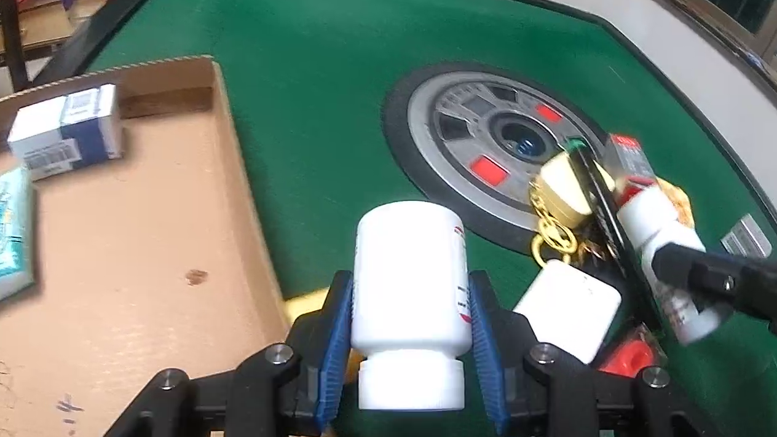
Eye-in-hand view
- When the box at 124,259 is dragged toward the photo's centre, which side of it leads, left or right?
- Right
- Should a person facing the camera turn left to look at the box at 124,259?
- No
